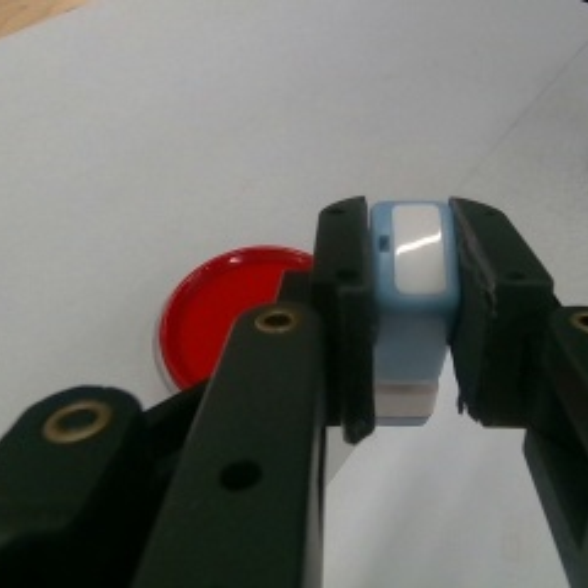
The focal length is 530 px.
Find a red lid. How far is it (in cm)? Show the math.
Position in the image: (233, 285)
Edges: (165, 361), (271, 248)
Apparent span = sqrt((271 - 165)^2 + (361 - 248)^2) = 155 px
Physical span ≈ 6.2 cm
Depth = focal length * physical span / apparent span = 530 * 6.2 / 155 = 21.2 cm
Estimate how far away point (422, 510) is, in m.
0.179
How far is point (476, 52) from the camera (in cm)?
36.3
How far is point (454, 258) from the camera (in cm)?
10.2
